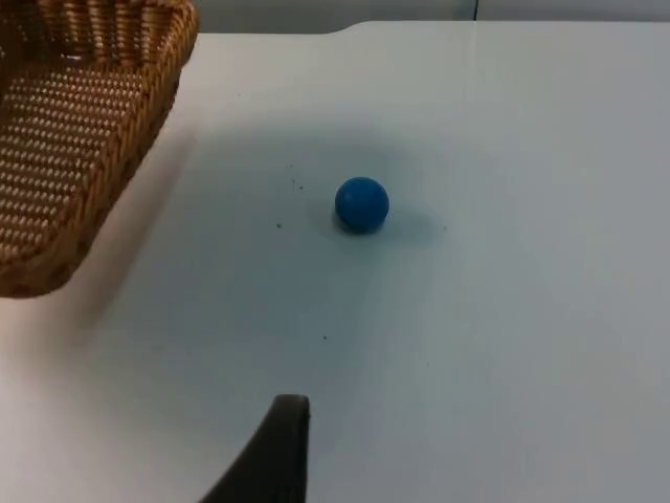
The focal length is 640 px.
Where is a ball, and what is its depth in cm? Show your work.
Location: (363, 204)
Endpoints: (362, 177), (362, 235)
Size in pixels = 235 - 177 = 58 px
Actual size ≈ 4.7 cm
Depth = focal length * actual size / size in pixels = 640 * 4.7 / 58 = 51.9 cm
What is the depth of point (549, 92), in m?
0.624
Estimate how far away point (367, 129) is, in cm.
59.6
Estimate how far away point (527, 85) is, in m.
0.633
